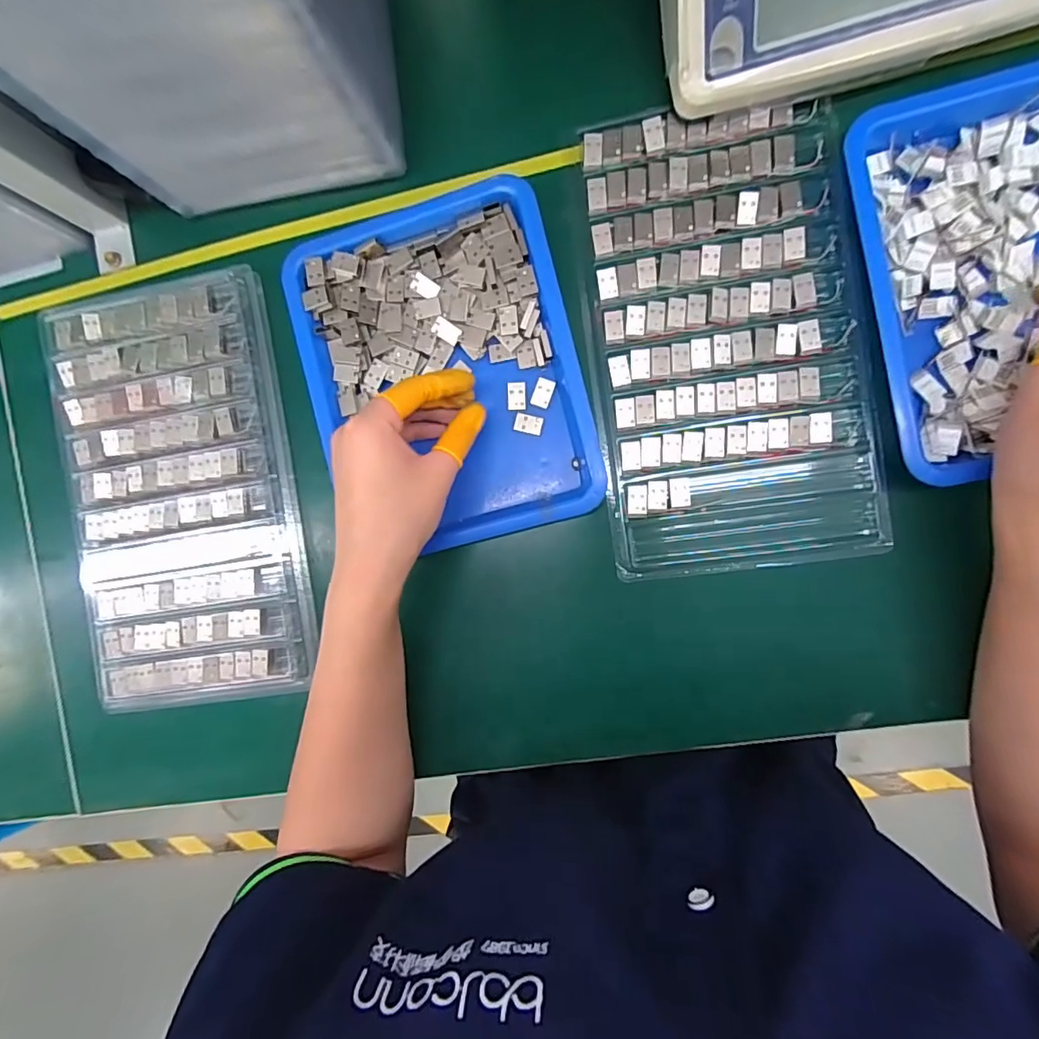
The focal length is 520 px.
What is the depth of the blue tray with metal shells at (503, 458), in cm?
33.7
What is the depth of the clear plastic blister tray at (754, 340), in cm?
32.6
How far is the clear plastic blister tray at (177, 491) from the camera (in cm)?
37.7
